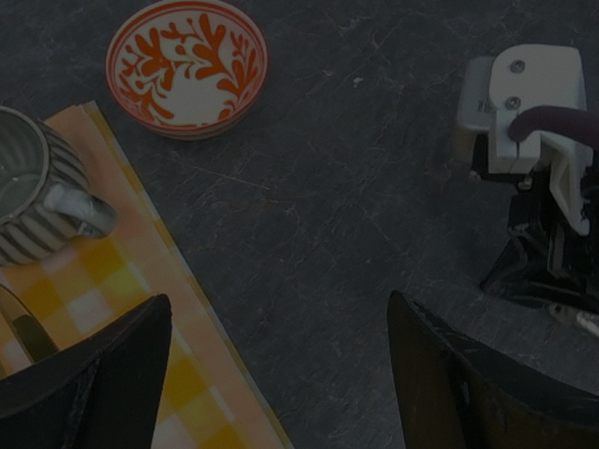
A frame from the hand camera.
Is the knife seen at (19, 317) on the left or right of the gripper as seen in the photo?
left
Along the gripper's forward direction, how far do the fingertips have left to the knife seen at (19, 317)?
about 105 mm
